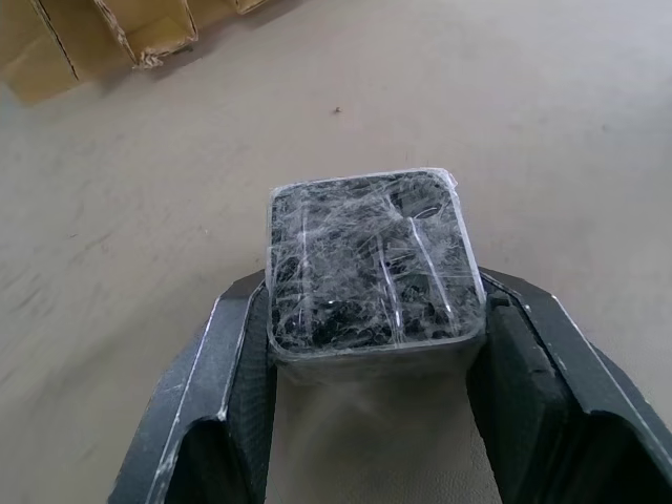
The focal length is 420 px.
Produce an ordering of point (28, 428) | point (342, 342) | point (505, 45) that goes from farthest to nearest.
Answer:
1. point (505, 45)
2. point (28, 428)
3. point (342, 342)

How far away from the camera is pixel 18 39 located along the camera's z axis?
15.3 centimetres

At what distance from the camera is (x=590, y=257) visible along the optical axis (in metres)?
0.108

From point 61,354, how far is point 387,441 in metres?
0.084

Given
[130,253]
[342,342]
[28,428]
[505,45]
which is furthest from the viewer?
[505,45]

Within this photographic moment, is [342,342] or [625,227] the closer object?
[342,342]

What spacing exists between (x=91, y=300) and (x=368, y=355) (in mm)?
82

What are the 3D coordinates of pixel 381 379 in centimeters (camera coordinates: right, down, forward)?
(1.1, 2.9, 9.3)

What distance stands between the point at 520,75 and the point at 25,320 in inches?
6.99

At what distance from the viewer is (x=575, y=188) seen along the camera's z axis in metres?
0.121

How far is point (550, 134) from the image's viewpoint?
0.133m

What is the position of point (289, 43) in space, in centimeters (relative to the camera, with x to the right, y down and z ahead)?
(-1.7, -8.7, 17.2)

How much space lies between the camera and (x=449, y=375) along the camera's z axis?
0.091 m

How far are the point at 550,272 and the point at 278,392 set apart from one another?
7.5 centimetres

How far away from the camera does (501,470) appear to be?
0.071 meters

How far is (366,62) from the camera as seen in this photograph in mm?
162

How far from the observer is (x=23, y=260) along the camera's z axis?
12.2 centimetres

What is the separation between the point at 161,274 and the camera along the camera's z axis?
11.5 cm

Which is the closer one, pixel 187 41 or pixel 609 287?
pixel 609 287

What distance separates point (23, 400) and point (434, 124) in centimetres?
14.0

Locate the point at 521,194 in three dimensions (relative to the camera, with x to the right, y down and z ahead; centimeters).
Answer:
(5.6, -1.6, 12.1)

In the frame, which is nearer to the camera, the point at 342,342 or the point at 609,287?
the point at 342,342

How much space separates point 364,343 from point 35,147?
0.487 ft
